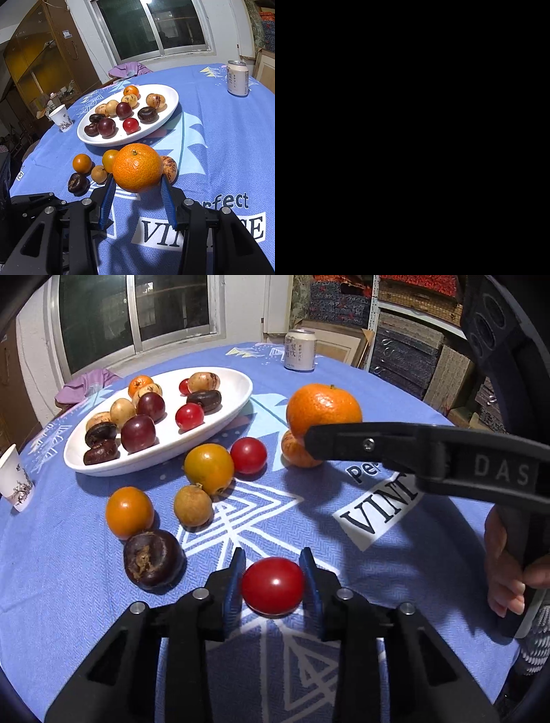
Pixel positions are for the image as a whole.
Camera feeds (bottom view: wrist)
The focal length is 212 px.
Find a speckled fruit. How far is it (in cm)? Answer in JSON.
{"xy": [297, 452], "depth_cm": 16.3}
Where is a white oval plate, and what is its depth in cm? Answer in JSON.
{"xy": [164, 454], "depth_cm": 15.3}
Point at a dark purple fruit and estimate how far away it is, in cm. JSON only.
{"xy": [152, 560], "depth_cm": 10.5}
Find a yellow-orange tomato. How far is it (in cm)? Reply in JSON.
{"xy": [208, 468], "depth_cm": 14.0}
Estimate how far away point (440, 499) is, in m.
0.157
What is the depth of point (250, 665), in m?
0.087
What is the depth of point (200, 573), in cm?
12.2
